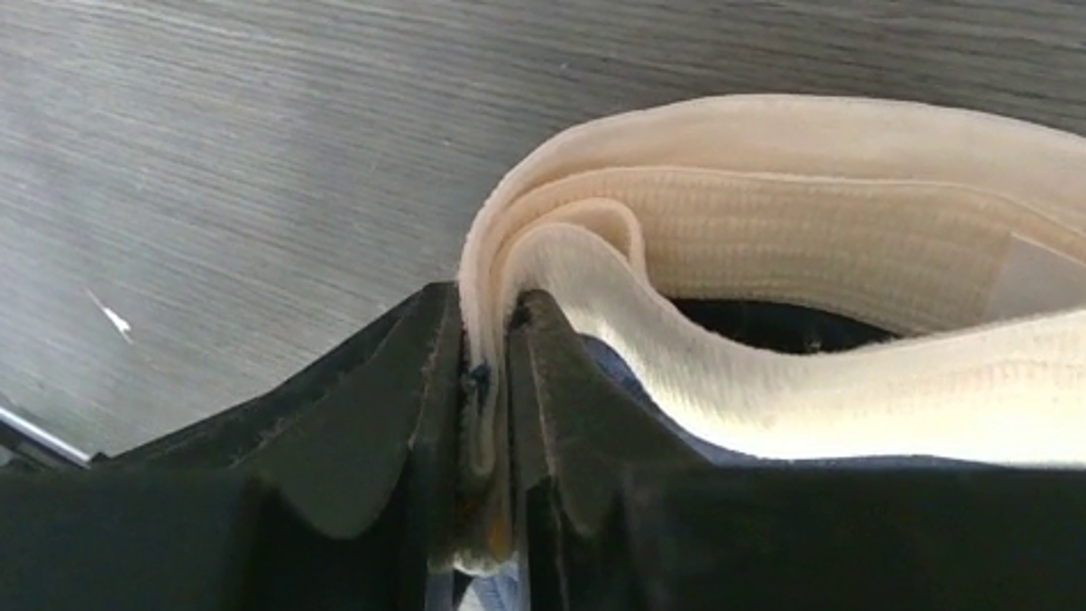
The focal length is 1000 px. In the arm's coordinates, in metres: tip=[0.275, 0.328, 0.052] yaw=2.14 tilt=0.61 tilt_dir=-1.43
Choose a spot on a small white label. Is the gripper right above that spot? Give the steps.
Small white label: at (1045, 281)
Going straight down, the gripper lands at: (606, 174)
Offset right in the picture ≈ 0.069 m
Offset up in the picture ≈ 0.017 m, ignoring height (the point only appears below the landing spot because of the viewpoint)
Picture right, in the arm's axes = (cos(yaw), sin(yaw)) = (cos(2.14), sin(2.14)) = (-0.539, 0.842)
Picture up, in the arm's axes = (-sin(yaw), cos(yaw)) = (-0.842, -0.539)
Move = offset right × picture right + offset up × picture up = 0.069 × (-0.539, 0.842) + 0.017 × (-0.842, -0.539) = (-0.052, 0.049) m
Target = tip + move = (0.275, 0.328) + (-0.052, 0.049) = (0.223, 0.377) m
Length of the move = √((-0.052)² + 0.049²) = 0.071 m
Lined up (within 0.02 m)? 0.071 ≥ 0.02, so no
